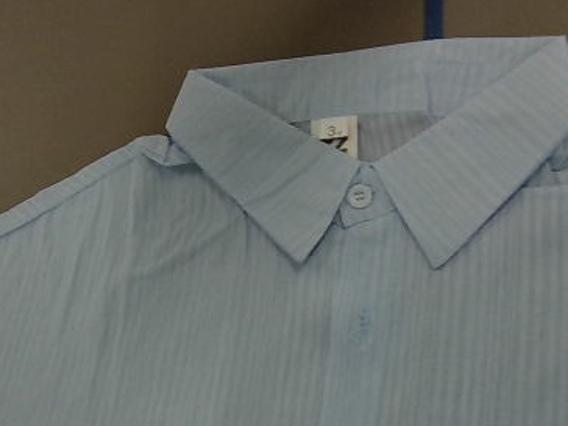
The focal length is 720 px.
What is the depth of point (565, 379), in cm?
30.8
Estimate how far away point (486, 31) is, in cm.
37.0
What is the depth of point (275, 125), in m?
0.389
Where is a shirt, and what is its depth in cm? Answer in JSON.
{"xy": [400, 397], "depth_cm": 32.9}
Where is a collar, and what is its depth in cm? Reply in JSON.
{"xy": [507, 94], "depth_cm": 34.9}
